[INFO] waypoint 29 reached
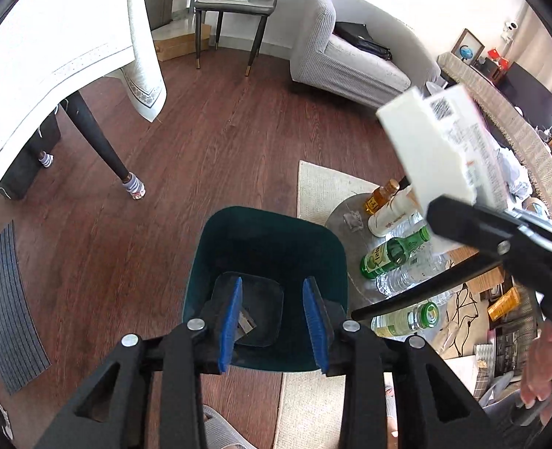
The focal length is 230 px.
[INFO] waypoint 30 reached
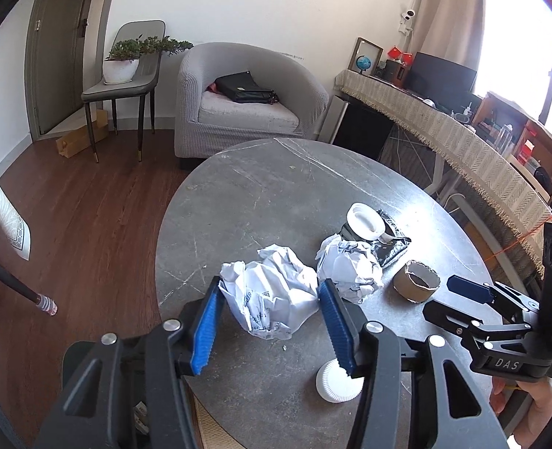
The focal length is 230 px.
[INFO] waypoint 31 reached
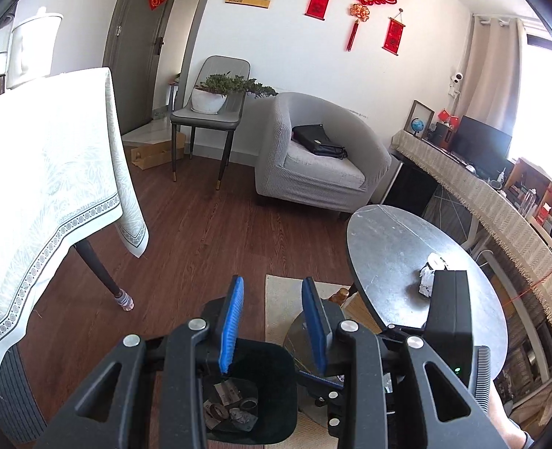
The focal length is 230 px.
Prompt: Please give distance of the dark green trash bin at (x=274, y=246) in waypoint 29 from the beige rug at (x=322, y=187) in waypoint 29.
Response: Roughly 420 mm.

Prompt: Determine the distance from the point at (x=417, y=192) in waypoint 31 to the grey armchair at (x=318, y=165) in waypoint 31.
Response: It's about 1056 mm.

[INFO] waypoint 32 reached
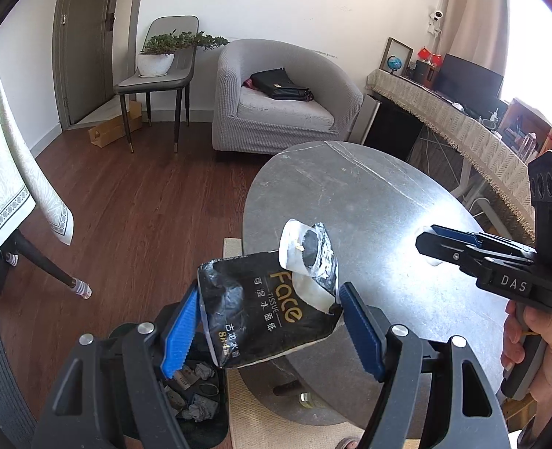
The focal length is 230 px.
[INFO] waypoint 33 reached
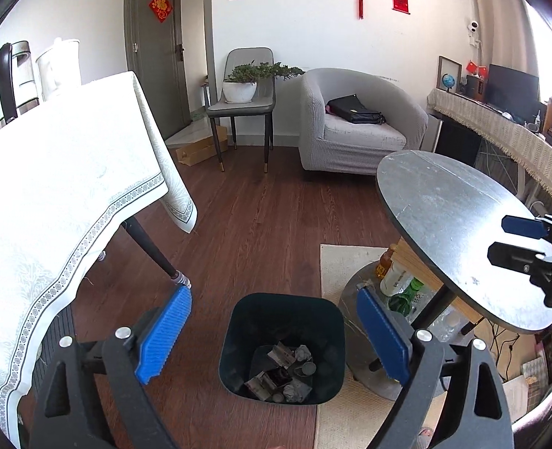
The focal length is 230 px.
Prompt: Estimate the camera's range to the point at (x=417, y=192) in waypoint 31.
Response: 1593 mm, roughly.

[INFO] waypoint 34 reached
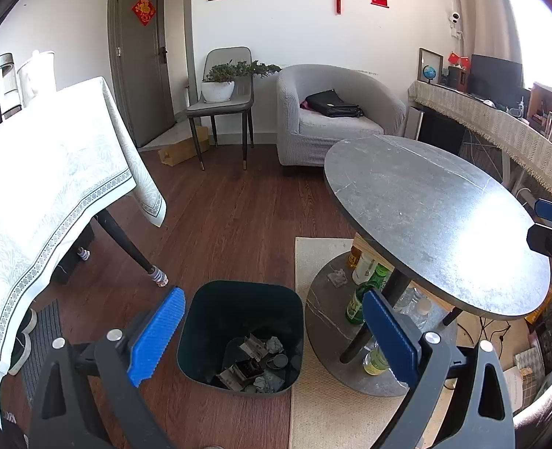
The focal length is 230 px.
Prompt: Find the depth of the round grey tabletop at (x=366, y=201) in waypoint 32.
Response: 281 mm, roughly.

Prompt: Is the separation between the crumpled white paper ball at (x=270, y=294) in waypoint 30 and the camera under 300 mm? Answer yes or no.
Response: yes

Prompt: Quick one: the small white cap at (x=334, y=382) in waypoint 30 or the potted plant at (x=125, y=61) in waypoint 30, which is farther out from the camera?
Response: The potted plant is further.

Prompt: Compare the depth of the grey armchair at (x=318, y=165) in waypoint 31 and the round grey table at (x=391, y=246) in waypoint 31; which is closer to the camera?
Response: The round grey table is closer.

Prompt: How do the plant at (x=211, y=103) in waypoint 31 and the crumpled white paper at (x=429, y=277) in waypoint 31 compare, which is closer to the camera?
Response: Pretty sure it's the crumpled white paper.

